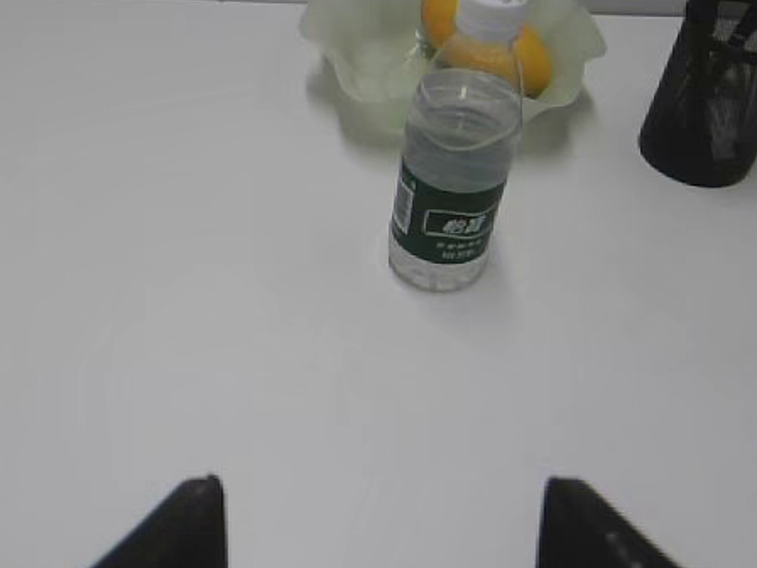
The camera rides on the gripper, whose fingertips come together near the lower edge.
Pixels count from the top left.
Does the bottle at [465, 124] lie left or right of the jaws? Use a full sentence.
The bottle at [465, 124] is positioned to the gripper's right.
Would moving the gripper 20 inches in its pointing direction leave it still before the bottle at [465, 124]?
No.
